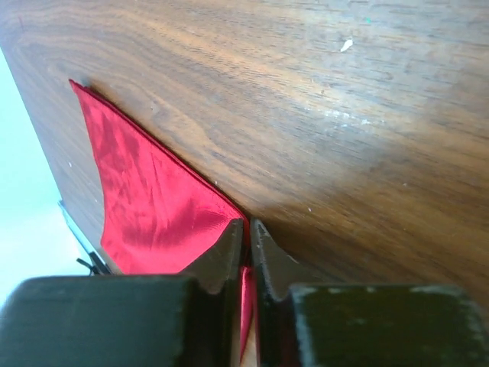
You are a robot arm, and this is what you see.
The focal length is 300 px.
To center on the red cloth at (165,215), the arm must translate left.
